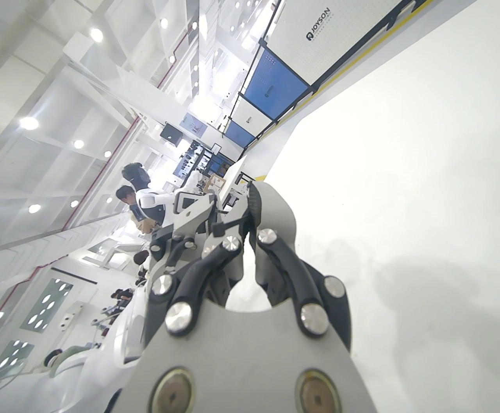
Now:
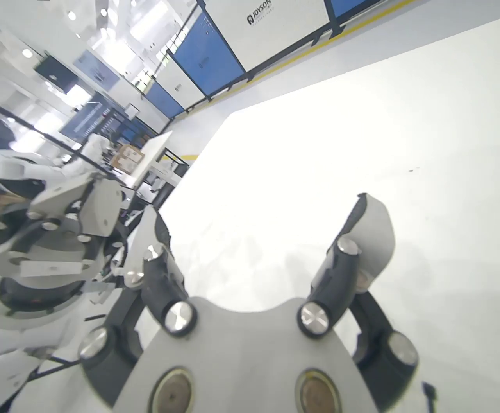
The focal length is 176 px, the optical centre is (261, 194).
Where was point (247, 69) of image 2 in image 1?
[310, 83]
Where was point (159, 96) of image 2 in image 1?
[235, 131]
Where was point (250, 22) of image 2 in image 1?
[310, 38]
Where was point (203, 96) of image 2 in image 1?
[270, 121]
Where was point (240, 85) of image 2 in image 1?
[305, 100]
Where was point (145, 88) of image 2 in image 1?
[224, 129]
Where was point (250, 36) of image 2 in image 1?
[311, 51]
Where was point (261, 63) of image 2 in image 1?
[324, 72]
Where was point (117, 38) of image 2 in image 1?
[204, 98]
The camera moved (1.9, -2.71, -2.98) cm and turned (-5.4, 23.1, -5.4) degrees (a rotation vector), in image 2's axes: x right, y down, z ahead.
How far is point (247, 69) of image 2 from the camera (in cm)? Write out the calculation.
Match in image 1: (310, 83)
Lens distortion: small
Corrected for the turn = (310, 83) rotated by (5.4, -23.1, 5.4) degrees = (250, 66)
Parallax in x = 250 - 247 = 3 px, too small to triangulate
Estimated depth ≈ 266.0 cm
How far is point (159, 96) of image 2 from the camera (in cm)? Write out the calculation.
Match in image 1: (235, 131)
Lens distortion: small
Corrected for the turn = (235, 131) rotated by (5.4, -23.1, 5.4) degrees = (159, 93)
Parallax in y = 93 - 96 = -3 px, too small to triangulate
Estimated depth ≈ 384.3 cm
